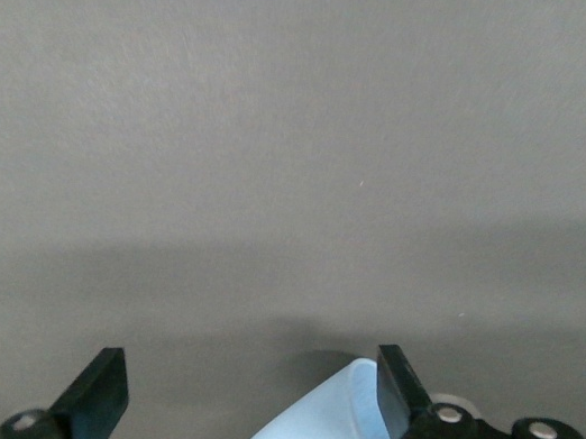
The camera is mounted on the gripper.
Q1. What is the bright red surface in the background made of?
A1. The surface in the background is grey, not bright red, and its material isn't clear from the photo.

Q2. How far from the camera would you say the spot at pixel (x=478, y=159) is?
A2. Roughly 21.4 cm

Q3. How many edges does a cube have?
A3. Twelve edges

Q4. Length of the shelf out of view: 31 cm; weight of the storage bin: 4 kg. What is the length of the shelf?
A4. The shelf is 31 cm long.

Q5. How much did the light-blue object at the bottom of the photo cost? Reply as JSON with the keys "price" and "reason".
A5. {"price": null, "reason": "The photo can't show what the object cost."}

Q6. Assess if the cup at (x=311, y=436) is at a larger distance from the camera than the spot at pixel (x=213, y=357).
A6. No

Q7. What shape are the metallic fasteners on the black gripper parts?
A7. They look round, appearing as ovals because of the viewing angle.

